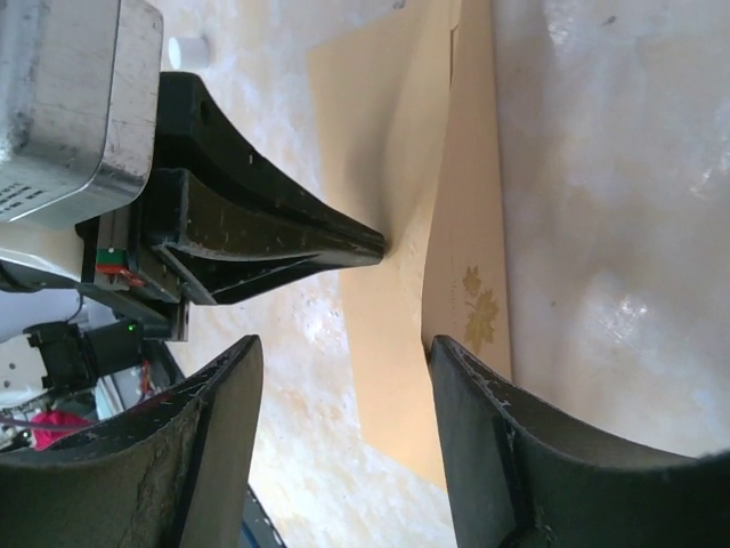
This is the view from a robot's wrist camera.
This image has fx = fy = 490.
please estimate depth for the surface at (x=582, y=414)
7.0 inches
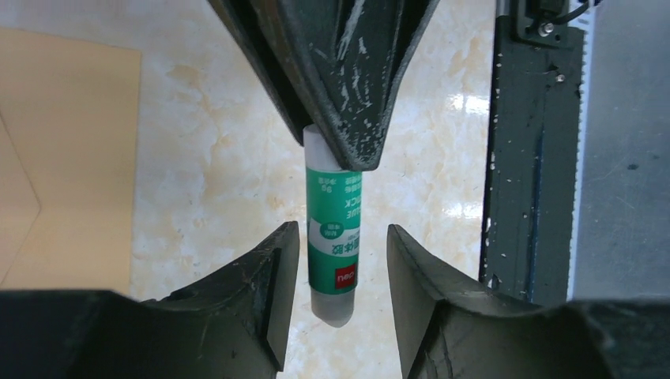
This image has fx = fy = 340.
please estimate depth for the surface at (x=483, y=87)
13.2 inches
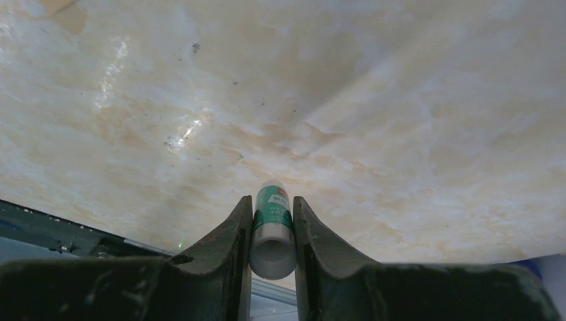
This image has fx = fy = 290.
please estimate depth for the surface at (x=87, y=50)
5.7 inches
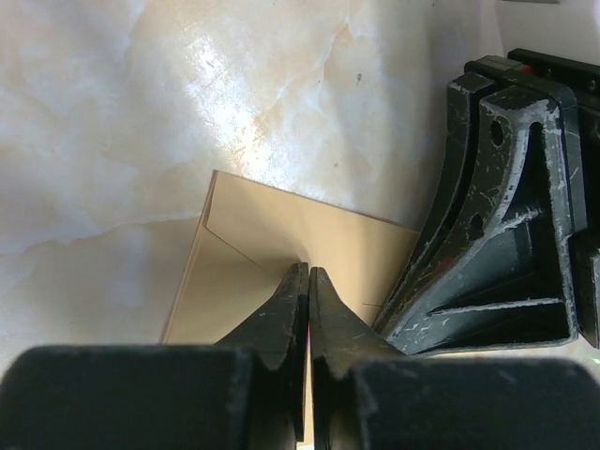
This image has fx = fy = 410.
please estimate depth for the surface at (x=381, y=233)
6.7 inches
